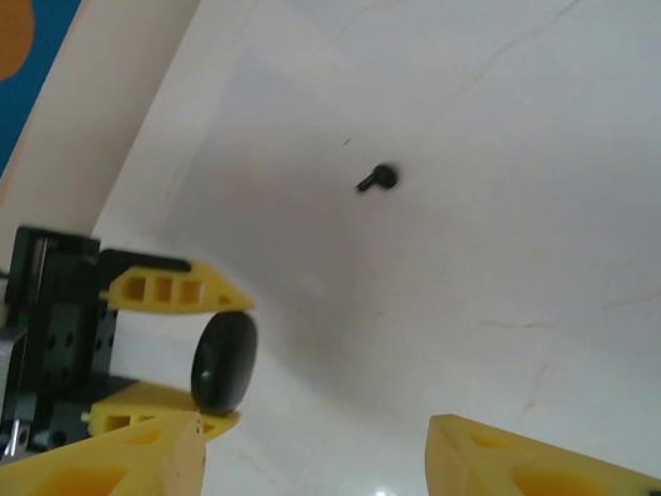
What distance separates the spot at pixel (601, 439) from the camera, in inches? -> 7.6
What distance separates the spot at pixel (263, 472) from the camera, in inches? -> 12.1
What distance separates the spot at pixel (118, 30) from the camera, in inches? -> 28.2
